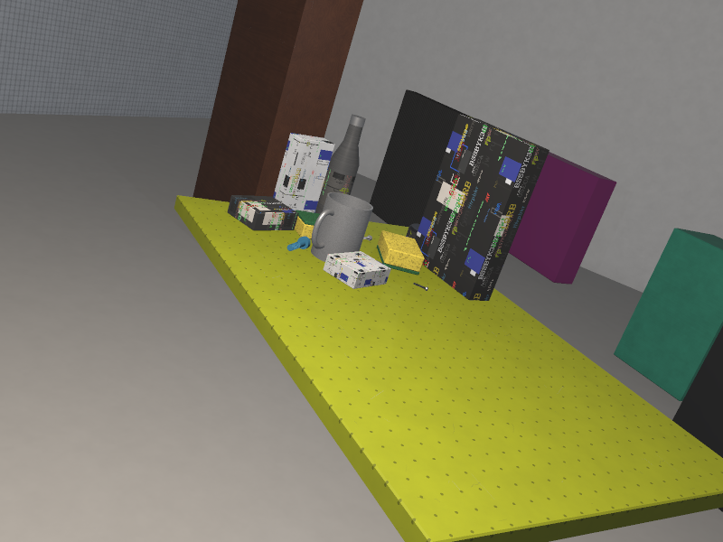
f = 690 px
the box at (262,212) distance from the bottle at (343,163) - 0.22 meters.
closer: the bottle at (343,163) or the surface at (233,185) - The bottle at (343,163).
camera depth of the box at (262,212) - 1.27 meters.
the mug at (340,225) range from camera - 1.21 meters.
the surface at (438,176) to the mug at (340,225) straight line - 0.27 meters.
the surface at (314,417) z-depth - 1.89 meters.
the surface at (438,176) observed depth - 1.37 meters.
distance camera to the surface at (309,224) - 1.31 meters.
